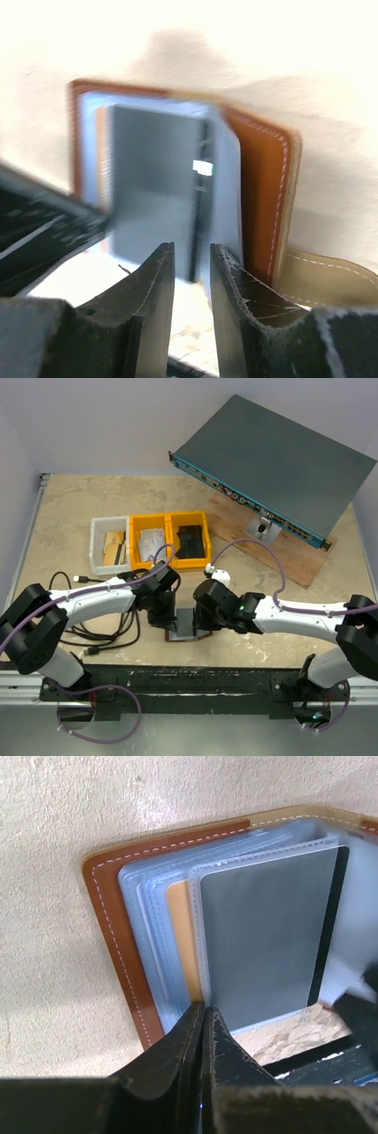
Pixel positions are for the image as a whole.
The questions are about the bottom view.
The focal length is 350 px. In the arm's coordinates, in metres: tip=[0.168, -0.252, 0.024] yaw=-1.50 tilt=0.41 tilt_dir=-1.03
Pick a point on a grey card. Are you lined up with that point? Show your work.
Grey card: pixel (264, 935)
Spot straight below the gripper: (191, 984)
Error right in the image ≈ 0.024 m
Error up in the image ≈ 0.033 m
Image right, in the arm's axes = (cos(yaw), sin(yaw)) = (cos(-1.50), sin(-1.50)) = (0.071, -0.997)
Image up, in the arm's axes = (-sin(yaw), cos(yaw)) = (0.997, 0.071)
Move = error right × image right + error up × image up = 0.024 × (0.071, -0.997) + 0.033 × (0.997, 0.071) = (0.035, -0.022) m
Goal = tip + move = (0.168, -0.252) + (0.035, -0.022) = (0.203, -0.274) m
Distance to move = √(0.035² + (-0.022)²) = 0.041 m
Lined up (within 0.02 m)? 0.041 ≥ 0.02, so no
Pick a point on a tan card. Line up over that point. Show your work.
Tan card: pixel (181, 943)
Spot straight below the gripper: (191, 984)
Error right in the image ≈ -0.007 m
Error up in the image ≈ 0.036 m
Image right, in the arm's axes = (cos(yaw), sin(yaw)) = (cos(-1.50), sin(-1.50)) = (0.071, -0.997)
Image up, in the arm's axes = (-sin(yaw), cos(yaw)) = (0.997, 0.071)
Move = error right × image right + error up × image up = -0.007 × (0.071, -0.997) + 0.036 × (0.997, 0.071) = (0.035, 0.010) m
Goal = tip + move = (0.168, -0.252) + (0.035, 0.010) = (0.203, -0.242) m
Distance to move = √(0.035² + 0.010²) = 0.036 m
Lined up before the move (within 0.02 m)? 0.036 ≥ 0.02, so no
